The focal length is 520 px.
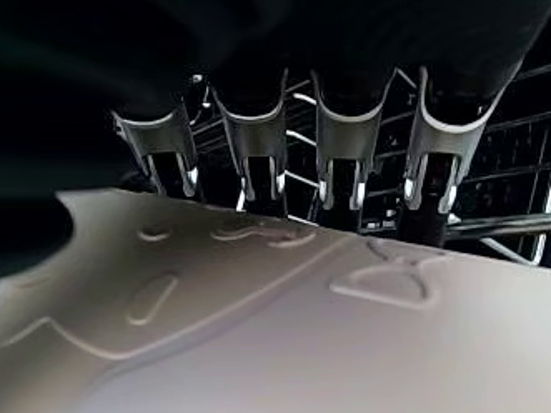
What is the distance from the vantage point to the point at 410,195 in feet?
0.44

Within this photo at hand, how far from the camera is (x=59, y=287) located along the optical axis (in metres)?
0.09

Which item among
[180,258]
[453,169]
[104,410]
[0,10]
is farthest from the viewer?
[453,169]

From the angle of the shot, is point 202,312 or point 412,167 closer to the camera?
point 202,312

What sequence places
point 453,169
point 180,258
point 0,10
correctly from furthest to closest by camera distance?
point 453,169
point 180,258
point 0,10

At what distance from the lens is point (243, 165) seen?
0.439ft

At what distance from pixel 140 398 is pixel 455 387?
0.148 ft

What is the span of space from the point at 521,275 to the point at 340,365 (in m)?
0.04

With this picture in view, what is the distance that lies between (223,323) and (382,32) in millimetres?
49

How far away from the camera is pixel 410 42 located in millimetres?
82

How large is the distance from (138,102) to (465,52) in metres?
0.05

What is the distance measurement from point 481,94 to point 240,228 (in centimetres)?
5.0

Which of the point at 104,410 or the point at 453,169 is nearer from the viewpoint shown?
the point at 104,410

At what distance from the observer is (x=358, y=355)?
7.4 cm

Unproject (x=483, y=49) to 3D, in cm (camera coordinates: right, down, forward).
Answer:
(3.2, -2.4, 8.4)

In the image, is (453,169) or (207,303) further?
(453,169)

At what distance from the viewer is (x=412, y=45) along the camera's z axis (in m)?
0.08

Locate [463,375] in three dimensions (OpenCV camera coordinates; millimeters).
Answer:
(27, 24, 71)

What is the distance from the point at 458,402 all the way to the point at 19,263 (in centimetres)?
5.9

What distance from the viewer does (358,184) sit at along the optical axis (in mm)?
137

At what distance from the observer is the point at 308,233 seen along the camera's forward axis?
9.8cm

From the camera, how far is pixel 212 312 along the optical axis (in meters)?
0.08

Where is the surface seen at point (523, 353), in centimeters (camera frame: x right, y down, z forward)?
(3.7, 2.2, 7.3)
